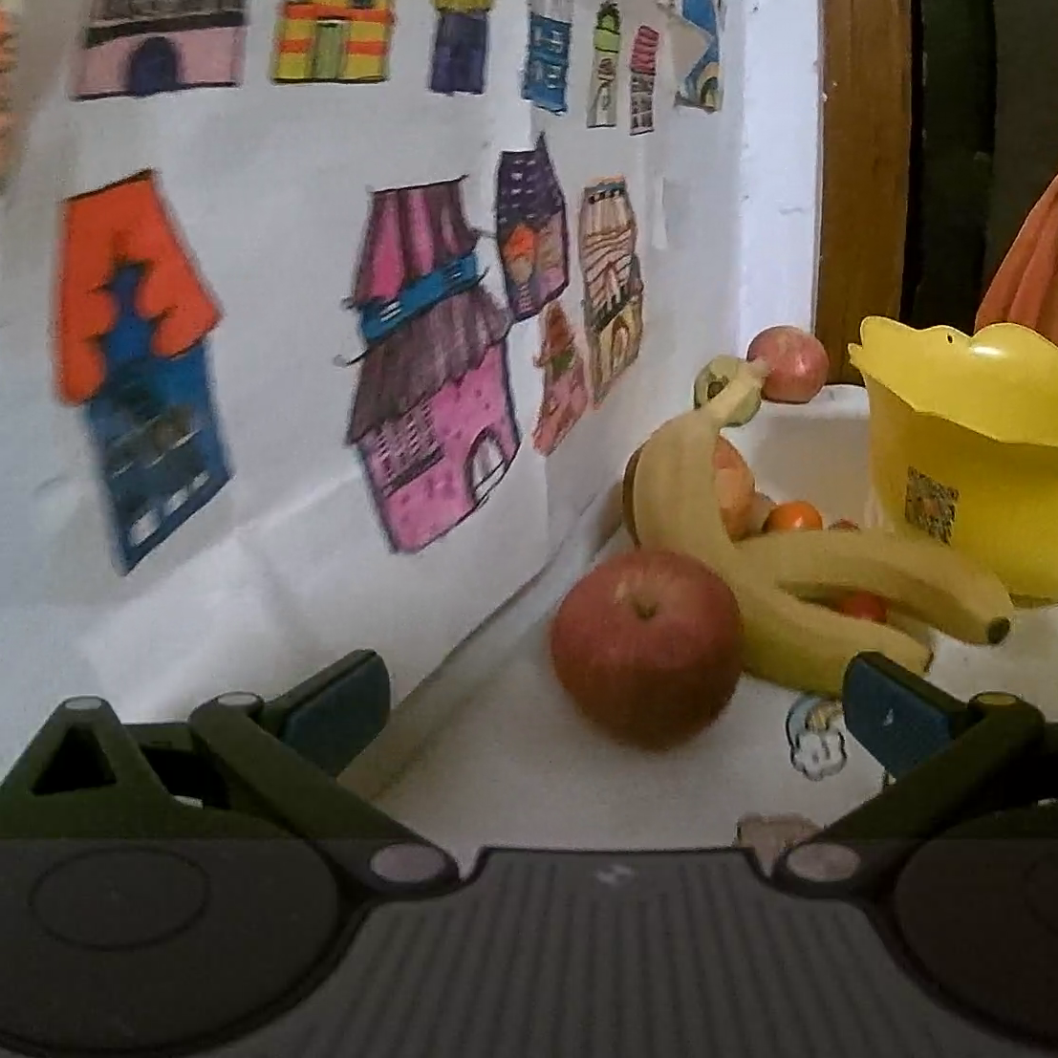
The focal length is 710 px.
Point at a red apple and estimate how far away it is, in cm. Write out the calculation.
Position in the image: (646, 647)
Opposite edges: (582, 578), (719, 715)
Apparent size = sqrt((719 - 582)**2 + (715 - 578)**2) = 194 px
Actual size ~ 6.7 cm
Distance = focal length * actual size / apparent size = 710 * 6.7 / 194 = 24.5 cm
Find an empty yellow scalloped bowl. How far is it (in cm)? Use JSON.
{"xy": [1031, 473], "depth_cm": 25.4}
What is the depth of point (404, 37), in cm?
16.5
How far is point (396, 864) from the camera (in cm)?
5.8
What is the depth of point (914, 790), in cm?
7.3
